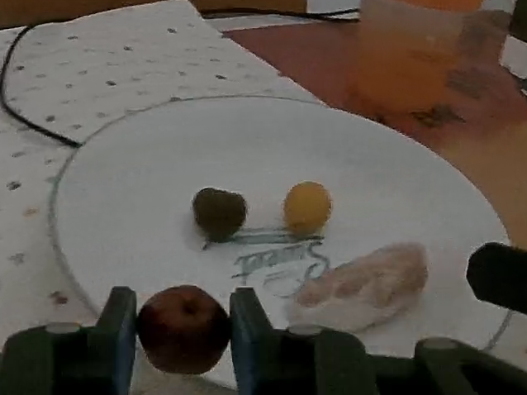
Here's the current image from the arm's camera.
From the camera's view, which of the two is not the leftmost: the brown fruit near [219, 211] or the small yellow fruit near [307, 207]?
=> The small yellow fruit.
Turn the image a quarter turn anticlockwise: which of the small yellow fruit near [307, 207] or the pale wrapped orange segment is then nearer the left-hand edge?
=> The small yellow fruit.
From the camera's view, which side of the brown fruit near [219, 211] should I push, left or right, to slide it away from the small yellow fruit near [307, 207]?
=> Right.
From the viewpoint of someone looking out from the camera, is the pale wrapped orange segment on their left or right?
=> Right.
